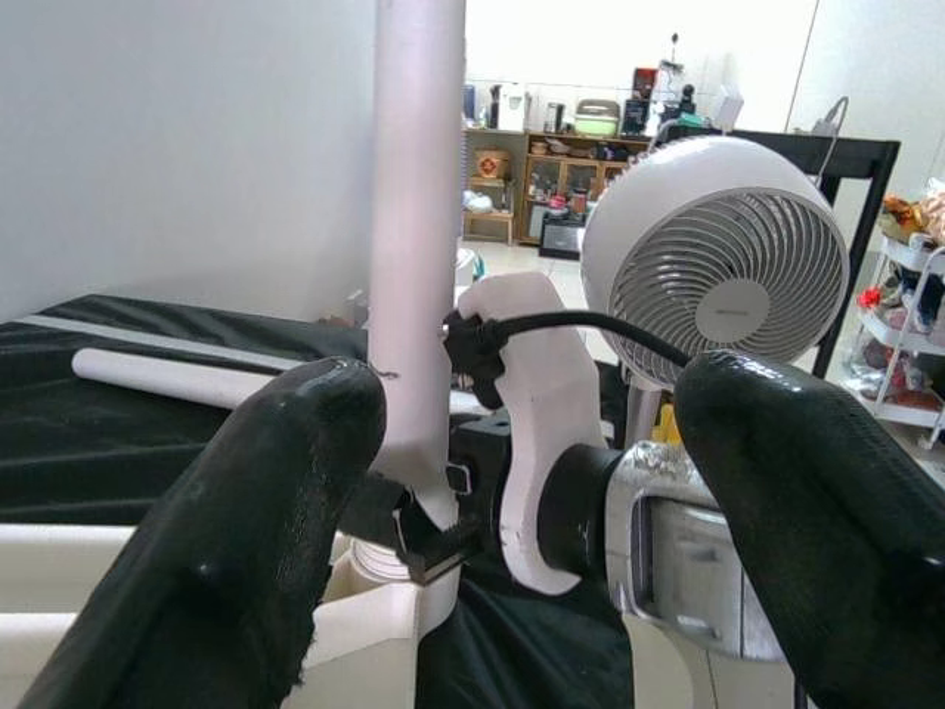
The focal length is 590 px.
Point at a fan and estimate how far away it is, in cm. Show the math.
Pixel: (713, 244)
Endpoints: (605, 194), (841, 303)
Size in pixels = sqrt((841 - 605)^2 + (303 - 194)^2) = 260 px
Physical size ≈ 20.4 cm
Depth = focal length * physical size / size in pixels = 590 * 20.4 / 260 = 46.3 cm
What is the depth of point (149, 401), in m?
0.424
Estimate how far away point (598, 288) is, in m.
0.479
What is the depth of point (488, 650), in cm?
28.0
